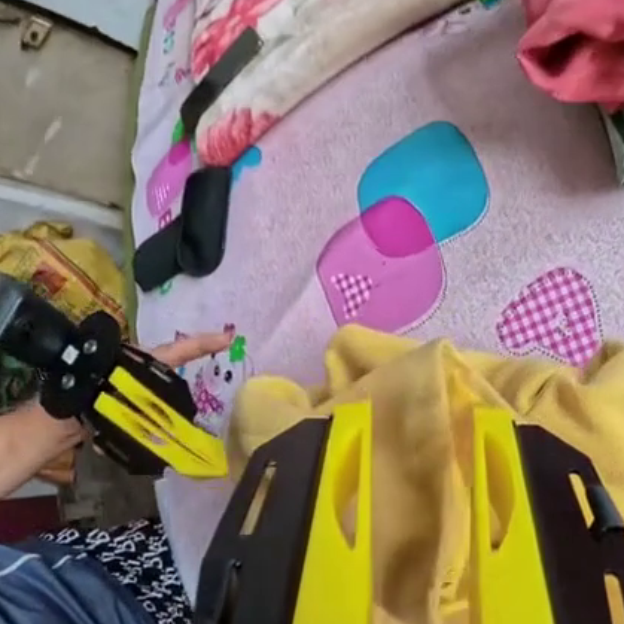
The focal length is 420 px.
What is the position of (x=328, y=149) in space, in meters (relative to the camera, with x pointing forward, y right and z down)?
(0.616, 0.016, -0.242)

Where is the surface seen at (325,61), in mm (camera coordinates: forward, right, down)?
(612, 2, -391)

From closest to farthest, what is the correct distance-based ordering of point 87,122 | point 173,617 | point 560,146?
point 560,146 → point 173,617 → point 87,122

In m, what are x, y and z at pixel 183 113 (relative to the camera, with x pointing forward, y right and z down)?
(0.877, -0.291, -0.433)

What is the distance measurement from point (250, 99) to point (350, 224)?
1.039ft

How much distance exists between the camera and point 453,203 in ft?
1.515

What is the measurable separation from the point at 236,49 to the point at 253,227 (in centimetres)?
41.8

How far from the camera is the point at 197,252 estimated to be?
73.0cm

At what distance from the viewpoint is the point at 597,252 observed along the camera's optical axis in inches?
13.67

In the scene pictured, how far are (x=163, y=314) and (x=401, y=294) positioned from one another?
51.7cm

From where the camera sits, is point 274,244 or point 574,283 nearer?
point 574,283

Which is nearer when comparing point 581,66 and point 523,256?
point 581,66

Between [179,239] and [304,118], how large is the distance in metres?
0.300

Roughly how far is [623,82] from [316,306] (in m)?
0.427

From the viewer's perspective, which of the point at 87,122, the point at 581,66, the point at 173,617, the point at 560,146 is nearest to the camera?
the point at 581,66

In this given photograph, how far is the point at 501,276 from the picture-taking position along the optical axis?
40.7 centimetres

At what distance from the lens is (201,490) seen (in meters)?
0.623

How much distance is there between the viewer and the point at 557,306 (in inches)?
14.28

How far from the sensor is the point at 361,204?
1.798ft

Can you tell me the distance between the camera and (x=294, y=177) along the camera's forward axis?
0.648m

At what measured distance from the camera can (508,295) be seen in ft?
1.303

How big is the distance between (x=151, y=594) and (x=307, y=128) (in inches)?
32.36

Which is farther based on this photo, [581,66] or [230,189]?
[230,189]
